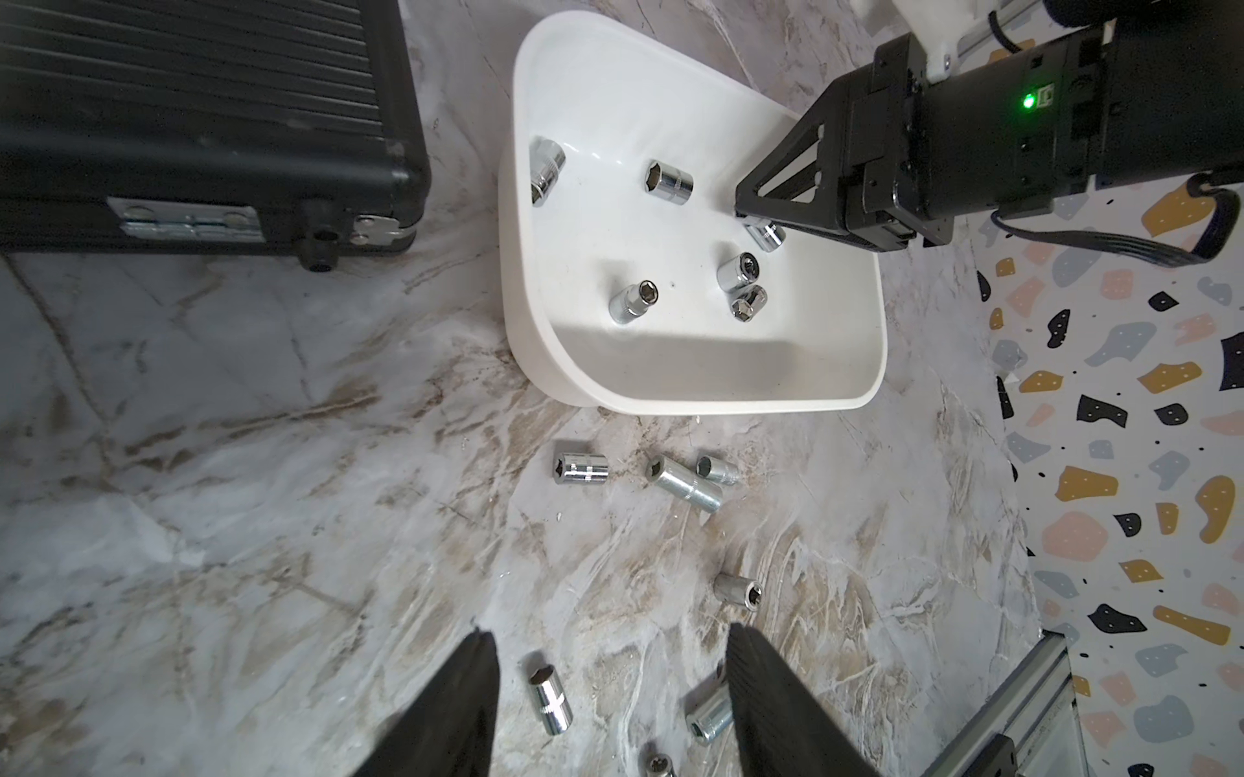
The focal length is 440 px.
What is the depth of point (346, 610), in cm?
17.4
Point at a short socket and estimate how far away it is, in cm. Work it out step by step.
Pixel: (671, 184)
Opposite edges: (647, 174), (691, 192)
Apparent size = sqrt((691 - 647)**2 + (192 - 174)**2) = 48 px
Physical size ~ 3.0 cm
Distance = focal length * physical size / apparent size = 440 * 3.0 / 48 = 27.5 cm
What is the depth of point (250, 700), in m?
0.16
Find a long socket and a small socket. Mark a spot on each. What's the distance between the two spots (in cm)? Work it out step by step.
Long socket: at (671, 476), depth ~ 24.6 cm
Small socket: at (632, 300), depth ~ 23.3 cm
Gap across the image ~ 9.2 cm
Depth gap = 24.6 - 23.3 = 1.3 cm
Straight-line distance = sqrt(gap across the image**2 + depth gap**2) = sqrt(9.2**2 + 1.3**2) = 9.3 cm
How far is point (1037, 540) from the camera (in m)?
0.56
